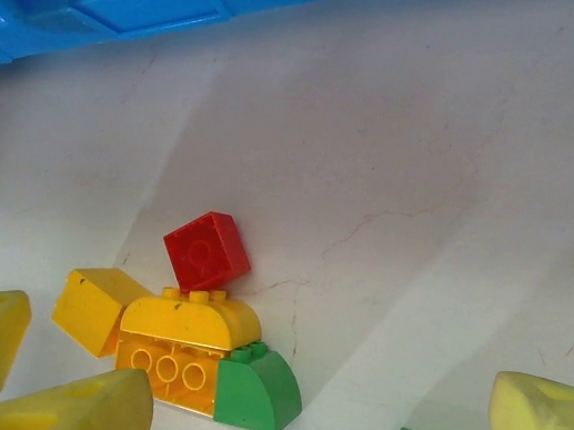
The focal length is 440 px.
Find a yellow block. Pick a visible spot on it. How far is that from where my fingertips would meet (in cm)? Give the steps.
Where the fingertips would meet: at (321, 391), depth ≈ 9.4 cm
Yellow block: at (97, 296), depth ≈ 22.4 cm
Forward = object depth - fingertip depth = 22.4 - 9.4 = 13.0 cm
Right of the fingertips ≈ -11.4 cm
Down from the fingertips ≈ -0.2 cm
Straight-line distance = sqrt(forward^2 + right^2 + down^2) = sqrt(13.0^2 + (-11.4)^2 + (-0.2)^2) = 17.3 cm
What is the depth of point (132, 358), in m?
0.225
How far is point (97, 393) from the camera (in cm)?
7.8
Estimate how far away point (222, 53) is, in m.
0.244
